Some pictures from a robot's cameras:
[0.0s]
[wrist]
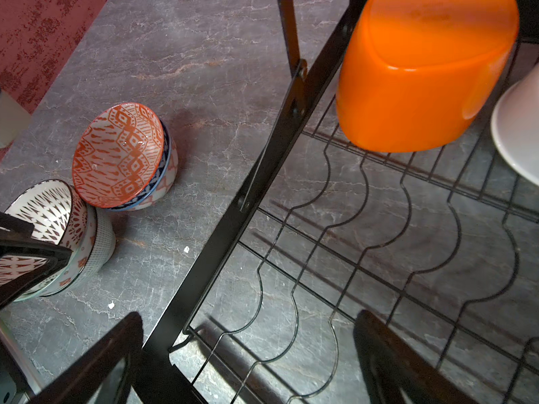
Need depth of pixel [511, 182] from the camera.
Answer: Around 21.6 centimetres.
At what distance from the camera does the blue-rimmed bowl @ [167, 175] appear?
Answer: Around 23.7 centimetres.
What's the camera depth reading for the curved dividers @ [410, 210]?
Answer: Around 22.5 centimetres.
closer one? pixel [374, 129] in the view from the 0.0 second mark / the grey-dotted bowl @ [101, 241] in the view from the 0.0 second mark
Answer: Pixel [374, 129] in the view from the 0.0 second mark.
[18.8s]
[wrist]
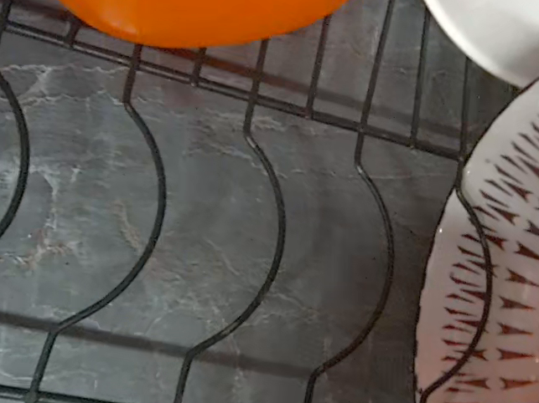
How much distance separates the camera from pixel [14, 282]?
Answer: Around 18.4 centimetres.
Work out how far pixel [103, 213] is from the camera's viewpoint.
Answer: Around 19.0 centimetres.
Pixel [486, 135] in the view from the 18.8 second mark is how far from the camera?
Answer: Around 17.3 centimetres.
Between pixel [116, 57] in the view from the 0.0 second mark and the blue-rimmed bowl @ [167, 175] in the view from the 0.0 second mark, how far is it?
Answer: Around 33.1 centimetres.
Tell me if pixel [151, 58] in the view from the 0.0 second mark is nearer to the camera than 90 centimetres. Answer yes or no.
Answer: Yes.
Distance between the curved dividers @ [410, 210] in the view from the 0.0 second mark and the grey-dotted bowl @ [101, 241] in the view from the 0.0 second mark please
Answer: Around 31.9 centimetres.
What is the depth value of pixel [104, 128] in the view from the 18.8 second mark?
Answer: Around 19.5 centimetres.
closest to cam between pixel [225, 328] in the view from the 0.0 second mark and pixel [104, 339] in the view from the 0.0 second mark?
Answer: Pixel [104, 339] in the view from the 0.0 second mark.
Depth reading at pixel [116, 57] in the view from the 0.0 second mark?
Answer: Around 39.5 centimetres.
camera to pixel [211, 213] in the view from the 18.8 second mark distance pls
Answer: Around 19.3 centimetres.
